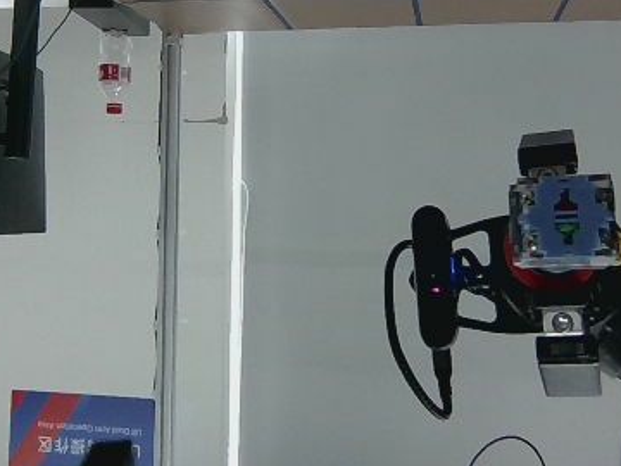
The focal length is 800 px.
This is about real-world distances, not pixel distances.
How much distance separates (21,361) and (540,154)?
2700 millimetres

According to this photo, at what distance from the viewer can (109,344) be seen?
9.016 feet

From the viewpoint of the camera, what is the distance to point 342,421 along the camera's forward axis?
106.46 inches

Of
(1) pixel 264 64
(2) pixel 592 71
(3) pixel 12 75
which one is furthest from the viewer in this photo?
(1) pixel 264 64

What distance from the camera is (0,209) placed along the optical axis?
136.4 centimetres

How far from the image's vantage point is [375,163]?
2.647 meters

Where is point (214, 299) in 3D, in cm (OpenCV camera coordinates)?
(-32.2, 22.1, 272.9)

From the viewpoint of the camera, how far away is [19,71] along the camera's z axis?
4.163ft

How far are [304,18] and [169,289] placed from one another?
1.825 feet

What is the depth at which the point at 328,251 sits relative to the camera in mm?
2696

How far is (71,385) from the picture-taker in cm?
278.0

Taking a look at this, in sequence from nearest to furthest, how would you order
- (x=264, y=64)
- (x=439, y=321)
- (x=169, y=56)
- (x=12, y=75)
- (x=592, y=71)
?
(x=439, y=321), (x=12, y=75), (x=169, y=56), (x=592, y=71), (x=264, y=64)

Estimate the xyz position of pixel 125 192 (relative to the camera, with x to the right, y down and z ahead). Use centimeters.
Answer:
(-62.7, -13.8, 271.7)

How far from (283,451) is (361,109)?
3.832 ft

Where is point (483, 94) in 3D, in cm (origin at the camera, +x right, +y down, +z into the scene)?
(56.0, -44.9, 256.3)

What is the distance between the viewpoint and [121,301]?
273.4 centimetres

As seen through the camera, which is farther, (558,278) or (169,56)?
(169,56)

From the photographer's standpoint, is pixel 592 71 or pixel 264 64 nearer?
pixel 592 71

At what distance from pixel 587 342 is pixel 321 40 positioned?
2382 mm

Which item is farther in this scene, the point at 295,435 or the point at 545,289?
the point at 295,435

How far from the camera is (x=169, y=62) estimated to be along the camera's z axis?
1501 millimetres

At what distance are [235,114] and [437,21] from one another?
139.0 cm

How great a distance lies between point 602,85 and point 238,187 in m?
1.227
